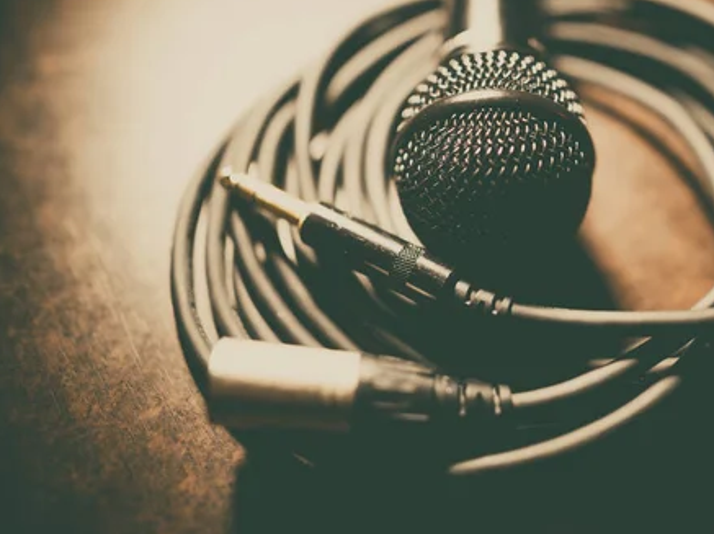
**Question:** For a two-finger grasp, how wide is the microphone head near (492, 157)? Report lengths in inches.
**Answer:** My estimate is 2.0 in.

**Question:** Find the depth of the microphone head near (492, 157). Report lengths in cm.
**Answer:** 21.5 cm, roughly.

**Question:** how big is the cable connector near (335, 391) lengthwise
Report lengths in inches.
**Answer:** Approximately 2.7 in.

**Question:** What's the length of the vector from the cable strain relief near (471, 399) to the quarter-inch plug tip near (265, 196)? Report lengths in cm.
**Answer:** The distance is about 7.4 cm.

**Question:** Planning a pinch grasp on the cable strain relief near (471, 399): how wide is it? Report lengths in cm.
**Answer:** Maybe 1.0 cm.

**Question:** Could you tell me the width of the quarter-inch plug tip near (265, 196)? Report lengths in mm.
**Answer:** Around 7 mm across.

